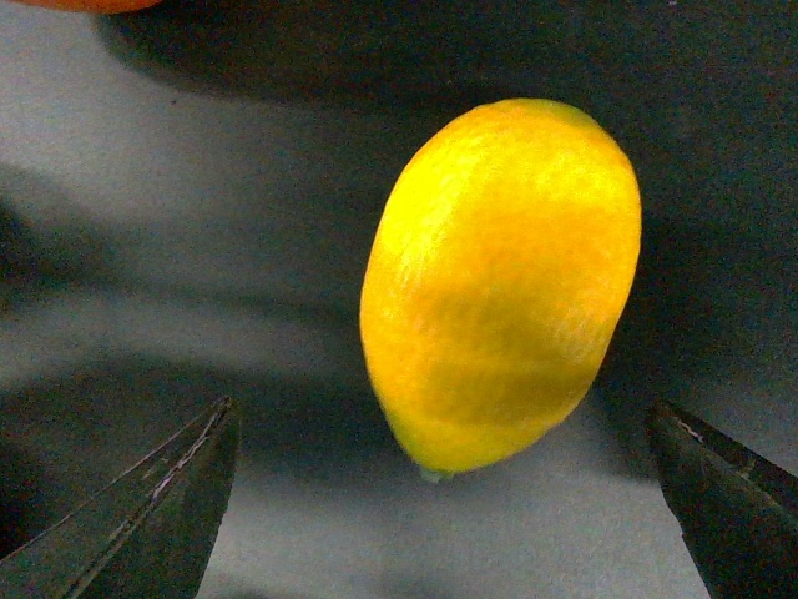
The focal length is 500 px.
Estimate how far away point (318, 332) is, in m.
0.153
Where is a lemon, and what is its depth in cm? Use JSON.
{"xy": [503, 280], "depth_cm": 8.7}
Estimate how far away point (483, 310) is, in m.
0.088
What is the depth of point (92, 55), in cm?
17.1
